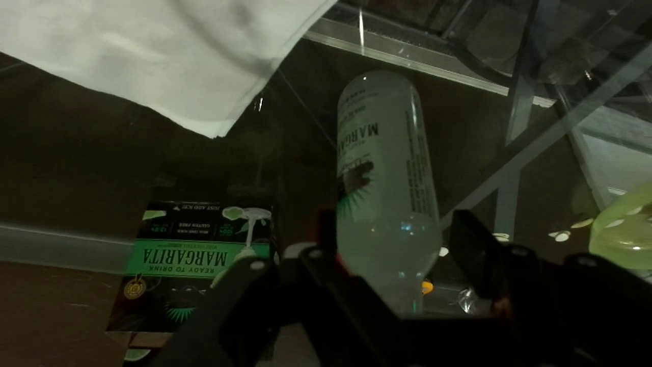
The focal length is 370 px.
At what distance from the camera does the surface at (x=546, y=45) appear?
Its depth is about 207 mm.
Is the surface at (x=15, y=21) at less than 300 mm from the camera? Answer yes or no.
Yes
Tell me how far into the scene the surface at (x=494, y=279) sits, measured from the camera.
Somewhere near 123 mm.
